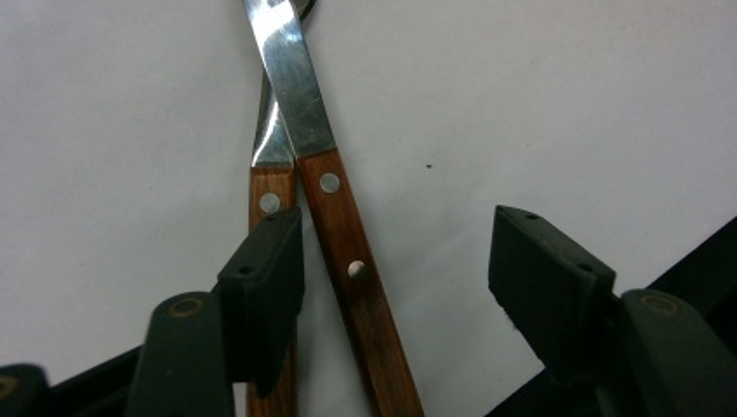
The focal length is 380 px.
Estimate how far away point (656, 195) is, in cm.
13.4
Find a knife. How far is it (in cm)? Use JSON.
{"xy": [272, 16], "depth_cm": 11.6}
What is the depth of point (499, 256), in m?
0.094
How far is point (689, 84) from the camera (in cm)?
13.3
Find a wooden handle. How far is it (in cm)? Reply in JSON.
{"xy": [336, 218], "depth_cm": 9.8}
